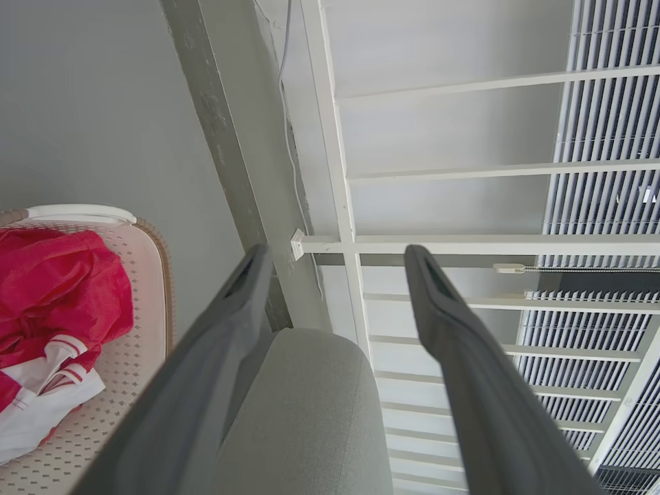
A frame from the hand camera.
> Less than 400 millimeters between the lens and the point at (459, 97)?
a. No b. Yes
a
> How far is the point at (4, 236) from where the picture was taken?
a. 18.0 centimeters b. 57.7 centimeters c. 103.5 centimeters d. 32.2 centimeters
d
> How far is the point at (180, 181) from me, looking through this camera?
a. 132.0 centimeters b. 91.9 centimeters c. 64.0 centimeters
c
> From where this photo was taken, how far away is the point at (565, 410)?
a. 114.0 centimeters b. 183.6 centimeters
a
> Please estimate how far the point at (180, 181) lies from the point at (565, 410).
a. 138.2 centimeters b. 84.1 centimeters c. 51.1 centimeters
a
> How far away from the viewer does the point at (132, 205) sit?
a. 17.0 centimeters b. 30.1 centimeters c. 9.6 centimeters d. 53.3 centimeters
d
